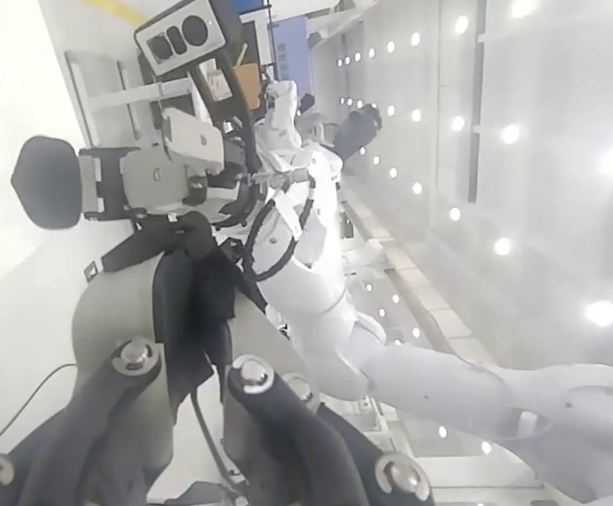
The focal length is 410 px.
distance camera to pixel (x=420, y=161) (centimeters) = 726.0
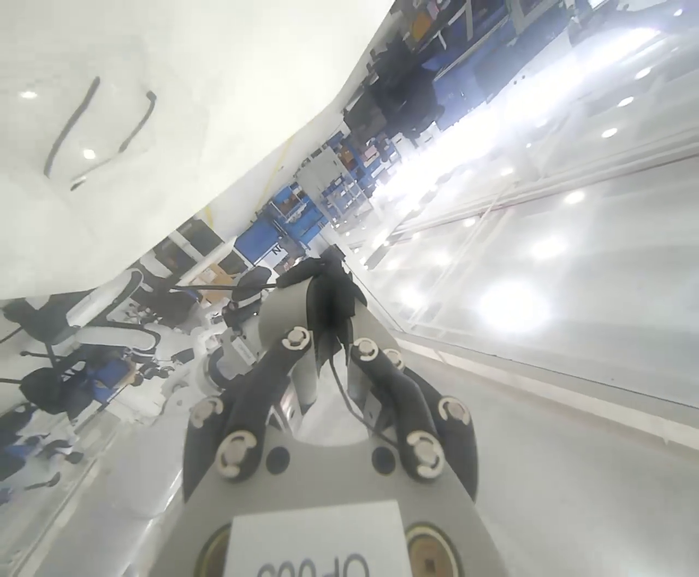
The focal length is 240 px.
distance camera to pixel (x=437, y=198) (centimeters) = 638.3
